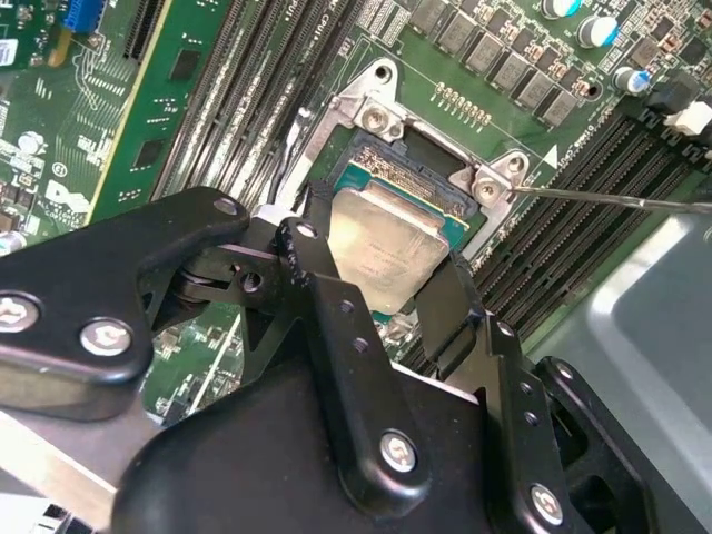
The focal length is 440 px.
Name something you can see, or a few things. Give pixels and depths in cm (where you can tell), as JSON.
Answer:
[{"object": "thin wire locking lever", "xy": [623, 198]}, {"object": "cpu", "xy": [384, 250], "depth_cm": 14.5}]

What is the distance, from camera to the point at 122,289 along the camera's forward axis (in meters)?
0.068

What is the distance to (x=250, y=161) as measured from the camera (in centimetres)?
15.4

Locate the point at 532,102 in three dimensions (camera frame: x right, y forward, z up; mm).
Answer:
(56, 139, 51)

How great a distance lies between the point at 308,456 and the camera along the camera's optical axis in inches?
2.46

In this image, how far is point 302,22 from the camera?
0.134m

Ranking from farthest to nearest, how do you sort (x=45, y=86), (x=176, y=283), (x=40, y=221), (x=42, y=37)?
(x=40, y=221)
(x=45, y=86)
(x=42, y=37)
(x=176, y=283)

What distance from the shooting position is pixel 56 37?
12.6 cm

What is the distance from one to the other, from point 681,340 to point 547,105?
0.089 meters

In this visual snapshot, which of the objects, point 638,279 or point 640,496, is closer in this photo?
point 640,496

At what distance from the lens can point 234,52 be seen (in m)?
0.137

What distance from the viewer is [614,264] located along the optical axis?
0.573 ft

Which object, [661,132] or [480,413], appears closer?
[480,413]

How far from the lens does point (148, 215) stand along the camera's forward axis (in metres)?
0.088

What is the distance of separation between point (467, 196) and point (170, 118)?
10.3 cm

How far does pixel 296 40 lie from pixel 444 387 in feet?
0.364

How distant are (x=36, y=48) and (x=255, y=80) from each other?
0.197 feet

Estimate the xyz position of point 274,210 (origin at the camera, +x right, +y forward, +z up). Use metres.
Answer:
(-0.022, 0.125, 0.015)
